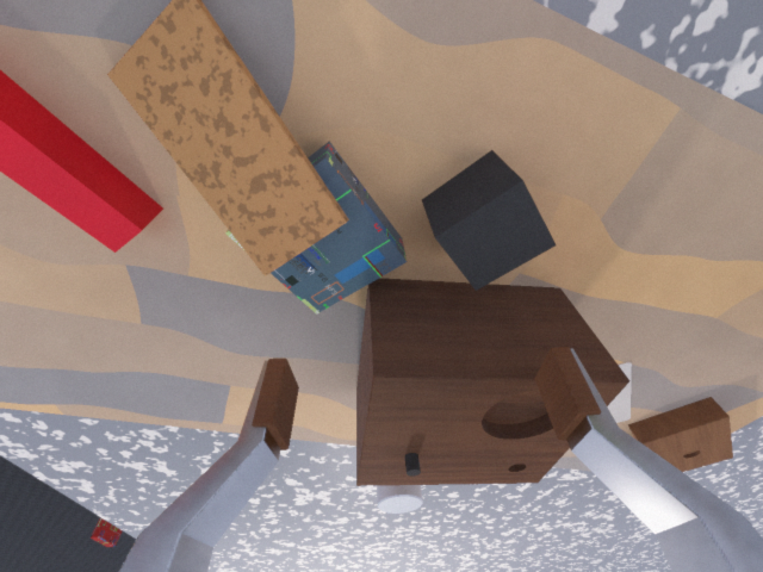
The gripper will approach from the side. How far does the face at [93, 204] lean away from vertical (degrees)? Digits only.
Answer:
90
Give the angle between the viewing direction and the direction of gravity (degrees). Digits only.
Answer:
38
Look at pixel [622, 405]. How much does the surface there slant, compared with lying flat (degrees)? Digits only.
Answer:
0
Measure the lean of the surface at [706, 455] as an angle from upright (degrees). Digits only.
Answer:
90
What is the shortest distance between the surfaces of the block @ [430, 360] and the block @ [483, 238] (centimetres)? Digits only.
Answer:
2
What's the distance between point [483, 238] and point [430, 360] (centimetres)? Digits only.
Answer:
5
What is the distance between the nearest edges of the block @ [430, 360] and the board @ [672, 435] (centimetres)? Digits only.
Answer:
14
